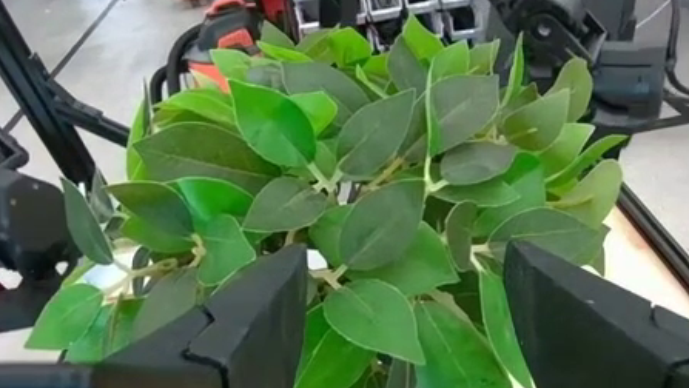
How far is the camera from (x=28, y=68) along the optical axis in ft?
1.967

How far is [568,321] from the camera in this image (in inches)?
3.11

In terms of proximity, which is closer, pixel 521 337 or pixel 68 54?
pixel 521 337

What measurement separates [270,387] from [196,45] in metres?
2.472

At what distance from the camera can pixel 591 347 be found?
73mm

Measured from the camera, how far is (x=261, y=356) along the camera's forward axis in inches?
2.87

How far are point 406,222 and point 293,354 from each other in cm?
5.4

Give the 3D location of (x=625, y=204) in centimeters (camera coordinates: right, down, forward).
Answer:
(37.0, 1.3, 64.6)

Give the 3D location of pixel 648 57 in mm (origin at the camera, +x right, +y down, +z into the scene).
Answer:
(283, -127, 450)

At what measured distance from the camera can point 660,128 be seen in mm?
2032

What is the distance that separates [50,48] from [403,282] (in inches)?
174.65

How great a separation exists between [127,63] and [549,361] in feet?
12.234

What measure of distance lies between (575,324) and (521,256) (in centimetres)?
2.1

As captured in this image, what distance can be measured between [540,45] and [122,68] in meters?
3.373

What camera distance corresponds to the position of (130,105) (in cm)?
292.0

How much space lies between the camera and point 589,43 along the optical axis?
18.40 inches

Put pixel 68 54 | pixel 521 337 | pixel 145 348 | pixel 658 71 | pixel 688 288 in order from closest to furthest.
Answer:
pixel 145 348 < pixel 521 337 < pixel 658 71 < pixel 688 288 < pixel 68 54

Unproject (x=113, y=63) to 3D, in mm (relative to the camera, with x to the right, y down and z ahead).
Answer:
(-1581, -893, 3410)

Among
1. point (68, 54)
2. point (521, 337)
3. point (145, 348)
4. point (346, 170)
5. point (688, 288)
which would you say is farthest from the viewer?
point (68, 54)

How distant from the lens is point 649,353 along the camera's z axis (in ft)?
0.199

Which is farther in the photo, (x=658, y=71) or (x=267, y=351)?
(x=658, y=71)

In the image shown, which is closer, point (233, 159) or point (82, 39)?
point (233, 159)

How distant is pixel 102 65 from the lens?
134.59 inches
